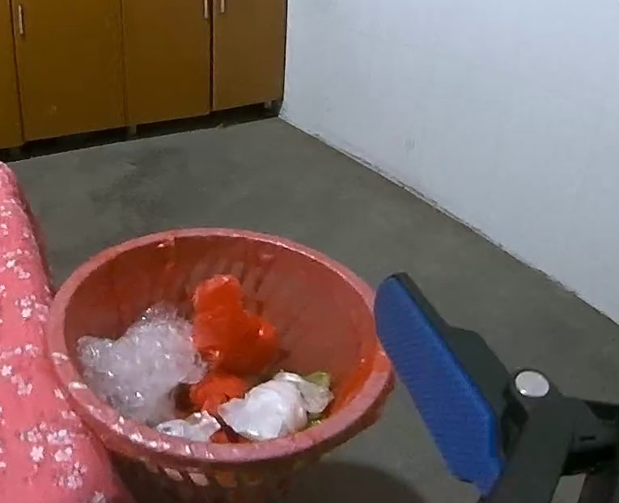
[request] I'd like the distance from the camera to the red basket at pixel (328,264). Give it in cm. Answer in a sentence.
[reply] The image puts the red basket at pixel (328,264) at a depth of 49 cm.
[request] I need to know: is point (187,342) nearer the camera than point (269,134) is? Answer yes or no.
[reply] Yes.
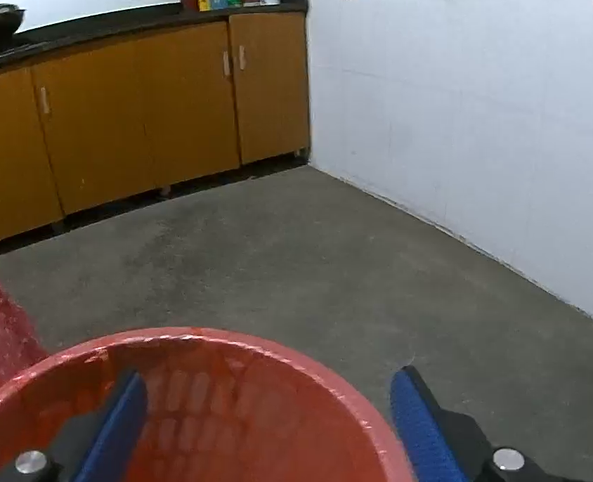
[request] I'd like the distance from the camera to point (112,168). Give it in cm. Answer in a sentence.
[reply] The image puts point (112,168) at a depth of 160 cm.
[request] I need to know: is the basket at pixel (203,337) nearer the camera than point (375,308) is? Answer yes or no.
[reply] Yes.
